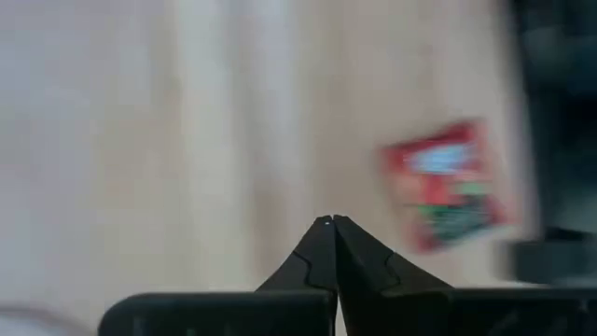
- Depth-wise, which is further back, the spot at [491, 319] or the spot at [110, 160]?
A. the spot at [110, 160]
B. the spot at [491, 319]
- A.
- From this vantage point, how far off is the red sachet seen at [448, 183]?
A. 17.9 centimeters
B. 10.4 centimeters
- A.
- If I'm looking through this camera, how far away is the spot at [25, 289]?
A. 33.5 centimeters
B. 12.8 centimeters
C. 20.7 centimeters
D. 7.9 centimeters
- C.
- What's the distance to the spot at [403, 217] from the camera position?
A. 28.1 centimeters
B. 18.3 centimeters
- B.
